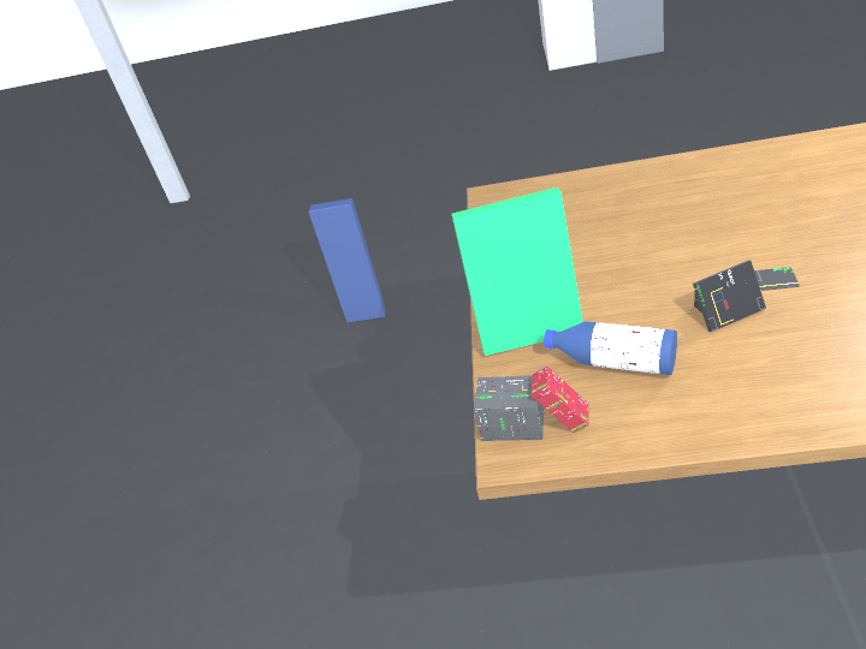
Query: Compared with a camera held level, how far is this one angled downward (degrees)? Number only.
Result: 39
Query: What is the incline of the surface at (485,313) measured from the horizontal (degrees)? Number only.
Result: 75
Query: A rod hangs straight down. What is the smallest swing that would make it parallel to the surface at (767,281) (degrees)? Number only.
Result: 90
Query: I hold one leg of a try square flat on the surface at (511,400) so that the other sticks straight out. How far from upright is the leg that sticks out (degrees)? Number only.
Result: 0
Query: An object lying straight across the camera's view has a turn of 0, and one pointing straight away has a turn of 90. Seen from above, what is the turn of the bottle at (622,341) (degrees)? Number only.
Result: 22
